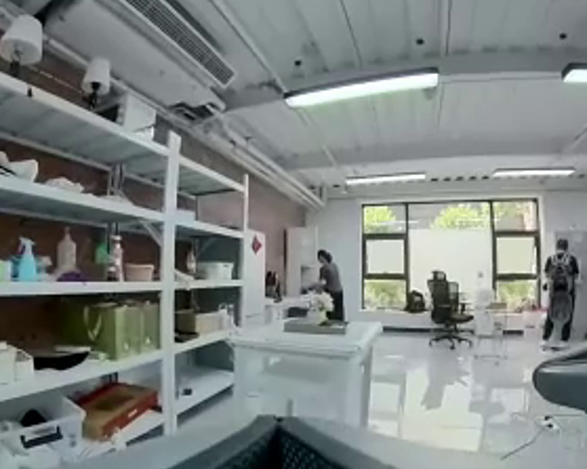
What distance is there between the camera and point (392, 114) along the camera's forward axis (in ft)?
10.925

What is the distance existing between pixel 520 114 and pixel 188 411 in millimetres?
4291

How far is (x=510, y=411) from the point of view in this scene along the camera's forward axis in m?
2.021

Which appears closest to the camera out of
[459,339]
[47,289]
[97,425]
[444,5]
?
[47,289]

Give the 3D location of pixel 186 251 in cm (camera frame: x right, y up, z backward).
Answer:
(-96.4, -14.4, -275.6)

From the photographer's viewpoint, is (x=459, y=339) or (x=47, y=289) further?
(x=459, y=339)

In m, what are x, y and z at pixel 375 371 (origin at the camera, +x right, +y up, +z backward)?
(0.922, -1.488, -3.267)

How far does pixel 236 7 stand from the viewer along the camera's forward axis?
188.9 centimetres

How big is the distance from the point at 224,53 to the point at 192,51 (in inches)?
18.72

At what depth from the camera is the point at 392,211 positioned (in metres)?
5.654

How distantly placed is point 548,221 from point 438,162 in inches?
103.27

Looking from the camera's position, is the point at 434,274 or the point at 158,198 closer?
the point at 158,198

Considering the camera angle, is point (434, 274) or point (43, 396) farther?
point (434, 274)

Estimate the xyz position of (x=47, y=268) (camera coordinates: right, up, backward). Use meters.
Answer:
(-1.142, -0.139, -1.230)

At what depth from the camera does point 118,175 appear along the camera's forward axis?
6.789 feet

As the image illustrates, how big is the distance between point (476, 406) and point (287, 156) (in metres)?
3.752

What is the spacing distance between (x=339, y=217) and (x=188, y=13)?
14.366 feet

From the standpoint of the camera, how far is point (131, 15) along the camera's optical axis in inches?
61.97

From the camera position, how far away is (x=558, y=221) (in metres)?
4.829

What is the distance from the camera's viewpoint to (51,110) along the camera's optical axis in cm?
117.9

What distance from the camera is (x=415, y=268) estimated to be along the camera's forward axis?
5.493 metres

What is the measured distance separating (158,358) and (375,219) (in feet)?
15.547

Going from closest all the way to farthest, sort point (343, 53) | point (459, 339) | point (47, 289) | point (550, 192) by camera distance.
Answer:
point (47, 289) < point (343, 53) < point (459, 339) < point (550, 192)
